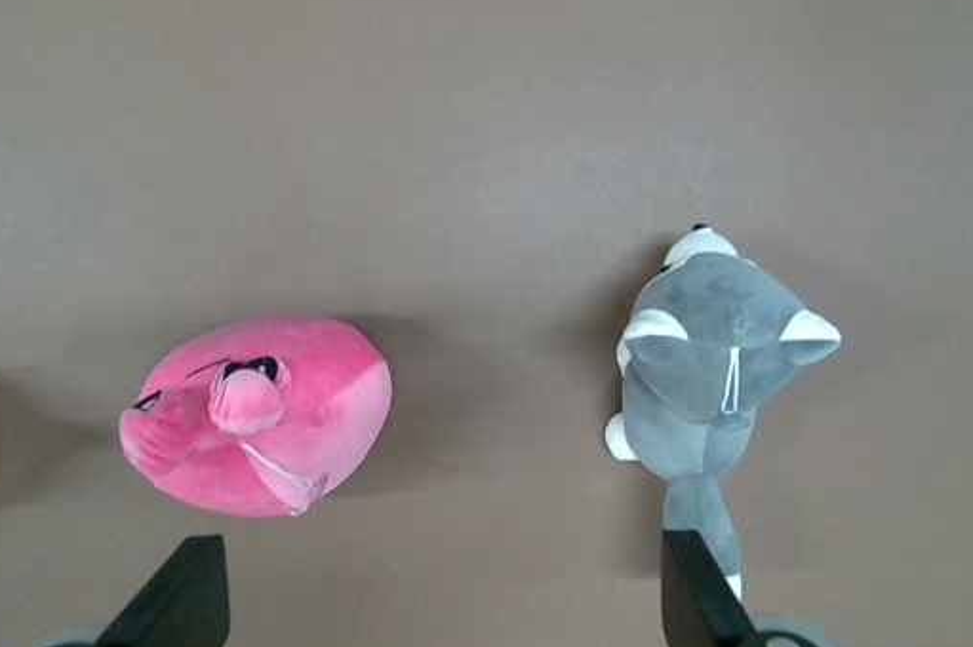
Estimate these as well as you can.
how far between the plush at (714, 339) and the pink toy at (263, 411)
(in cm)
=> around 28.3 cm
Tell me if the pink toy at (263, 411) would slide into a 8.2 cm opening without touching the sides. True or false?
=> false
Give the depth of the plush at (714, 339) relative to the camera. (in cm)
=> around 47.0 cm
